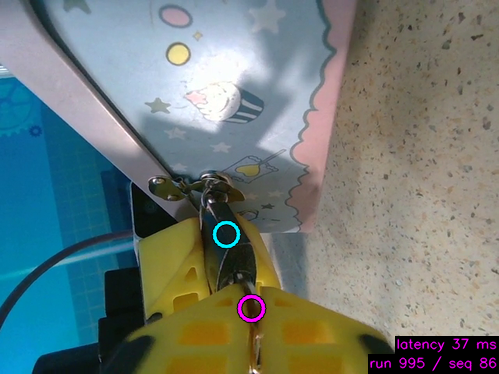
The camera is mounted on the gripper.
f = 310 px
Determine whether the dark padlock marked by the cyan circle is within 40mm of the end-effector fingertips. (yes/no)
yes
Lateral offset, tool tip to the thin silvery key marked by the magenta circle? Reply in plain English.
Just about 1mm to the left.
